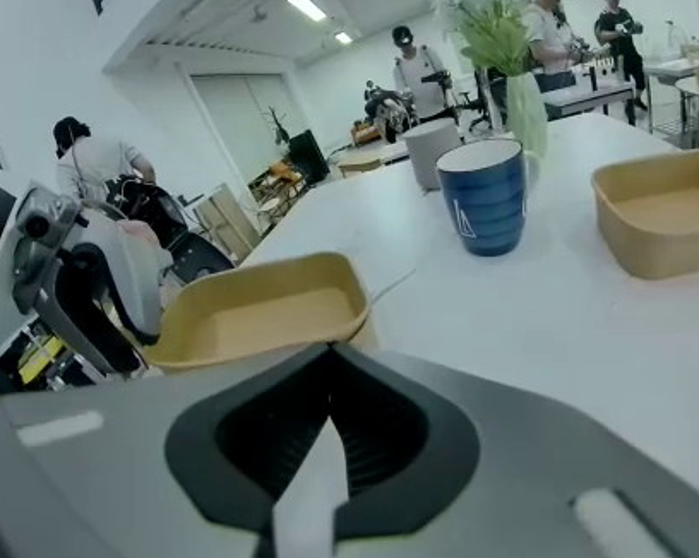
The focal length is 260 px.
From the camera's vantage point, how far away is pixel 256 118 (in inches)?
146.73

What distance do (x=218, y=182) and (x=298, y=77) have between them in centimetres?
335.9

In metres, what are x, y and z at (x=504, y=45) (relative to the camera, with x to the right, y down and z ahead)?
(0.220, -0.299, 0.229)

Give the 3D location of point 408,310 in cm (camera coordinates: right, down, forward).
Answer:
(5.2, 2.9, 23.1)

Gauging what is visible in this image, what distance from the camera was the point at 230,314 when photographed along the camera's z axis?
0.262 m

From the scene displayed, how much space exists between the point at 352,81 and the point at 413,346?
5.651 meters

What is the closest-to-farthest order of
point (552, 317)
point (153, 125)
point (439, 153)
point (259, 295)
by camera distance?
point (552, 317)
point (259, 295)
point (439, 153)
point (153, 125)

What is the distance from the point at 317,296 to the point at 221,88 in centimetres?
446.0

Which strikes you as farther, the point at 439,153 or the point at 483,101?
the point at 483,101

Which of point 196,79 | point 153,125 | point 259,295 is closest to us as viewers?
point 259,295

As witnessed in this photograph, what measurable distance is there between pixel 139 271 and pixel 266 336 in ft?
0.422

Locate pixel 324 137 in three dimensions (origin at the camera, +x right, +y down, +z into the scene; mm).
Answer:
(-509, -2932, 4843)

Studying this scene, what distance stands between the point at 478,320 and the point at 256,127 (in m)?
4.704

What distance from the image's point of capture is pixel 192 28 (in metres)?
1.832

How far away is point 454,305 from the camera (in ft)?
0.702

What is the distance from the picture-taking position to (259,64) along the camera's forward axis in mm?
3592

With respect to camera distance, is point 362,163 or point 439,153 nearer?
point 439,153

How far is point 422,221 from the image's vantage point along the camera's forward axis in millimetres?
331

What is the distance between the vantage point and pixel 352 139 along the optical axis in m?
4.826

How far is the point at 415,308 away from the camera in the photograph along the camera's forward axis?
9.07 inches

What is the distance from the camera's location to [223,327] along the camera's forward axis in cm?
25.4

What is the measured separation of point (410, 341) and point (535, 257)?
13.5 centimetres

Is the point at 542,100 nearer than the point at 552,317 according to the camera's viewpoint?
No
